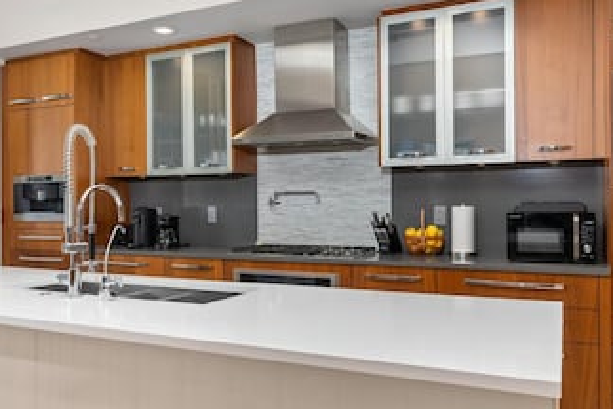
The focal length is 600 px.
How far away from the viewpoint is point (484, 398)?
126cm

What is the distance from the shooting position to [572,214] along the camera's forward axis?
3.06 m

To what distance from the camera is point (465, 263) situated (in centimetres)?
311

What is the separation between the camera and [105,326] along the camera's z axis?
1493 mm

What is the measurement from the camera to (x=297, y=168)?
4131 millimetres

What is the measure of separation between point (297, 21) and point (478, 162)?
1.43m

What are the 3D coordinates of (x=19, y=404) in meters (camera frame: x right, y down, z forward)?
(-0.91, 0.63, 1.86)

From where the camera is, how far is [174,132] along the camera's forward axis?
165 inches

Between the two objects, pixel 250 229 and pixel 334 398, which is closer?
pixel 334 398

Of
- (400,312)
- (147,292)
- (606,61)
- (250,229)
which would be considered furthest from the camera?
(250,229)

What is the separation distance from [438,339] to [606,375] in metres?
1.85

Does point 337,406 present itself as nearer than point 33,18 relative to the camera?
Yes

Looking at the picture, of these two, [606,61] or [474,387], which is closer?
[474,387]

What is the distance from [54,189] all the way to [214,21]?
1750 millimetres

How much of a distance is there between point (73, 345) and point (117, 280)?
52 centimetres

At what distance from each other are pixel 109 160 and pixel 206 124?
0.90 metres

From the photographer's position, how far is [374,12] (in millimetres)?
3560

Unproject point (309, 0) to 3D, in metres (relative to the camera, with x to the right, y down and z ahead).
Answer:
(0.01, -1.15, 3.36)

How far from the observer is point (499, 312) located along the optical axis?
1.69 metres

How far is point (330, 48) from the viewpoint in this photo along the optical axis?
146 inches

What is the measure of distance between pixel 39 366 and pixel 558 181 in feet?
9.27

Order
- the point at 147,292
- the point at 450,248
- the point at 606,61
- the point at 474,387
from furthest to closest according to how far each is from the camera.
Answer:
the point at 450,248 > the point at 606,61 > the point at 147,292 > the point at 474,387

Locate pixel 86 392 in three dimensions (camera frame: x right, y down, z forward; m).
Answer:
(-0.65, 0.56, 1.74)
